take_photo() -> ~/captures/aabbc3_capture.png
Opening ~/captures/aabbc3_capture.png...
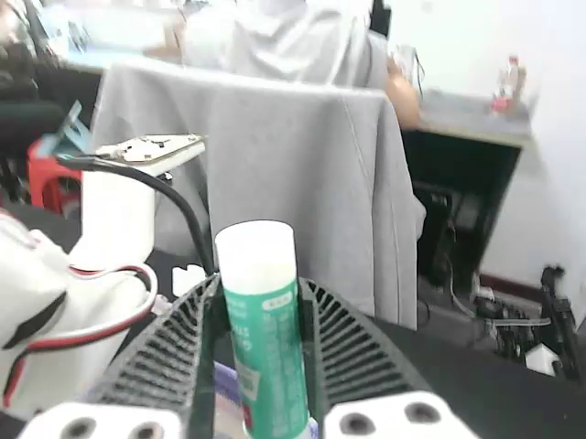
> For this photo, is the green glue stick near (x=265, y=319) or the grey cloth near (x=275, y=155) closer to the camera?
the green glue stick
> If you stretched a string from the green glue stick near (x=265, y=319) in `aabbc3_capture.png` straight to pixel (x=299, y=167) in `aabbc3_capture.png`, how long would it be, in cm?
approximately 49 centimetres
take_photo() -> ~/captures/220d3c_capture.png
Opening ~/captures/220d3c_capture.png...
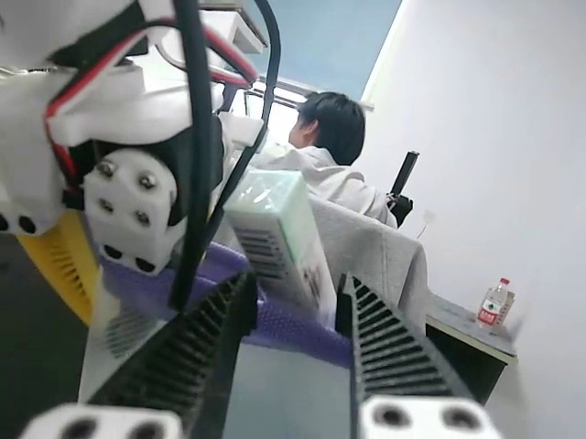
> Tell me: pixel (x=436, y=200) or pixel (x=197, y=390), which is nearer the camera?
pixel (x=197, y=390)
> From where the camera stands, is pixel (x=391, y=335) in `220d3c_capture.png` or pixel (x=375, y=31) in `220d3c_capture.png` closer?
pixel (x=391, y=335) in `220d3c_capture.png`
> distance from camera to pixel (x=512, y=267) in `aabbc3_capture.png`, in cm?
approximately 154 centimetres
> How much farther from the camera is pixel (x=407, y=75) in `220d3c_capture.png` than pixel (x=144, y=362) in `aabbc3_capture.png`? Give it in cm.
178 centimetres
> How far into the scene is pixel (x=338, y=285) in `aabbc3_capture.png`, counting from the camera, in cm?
approximately 65 centimetres
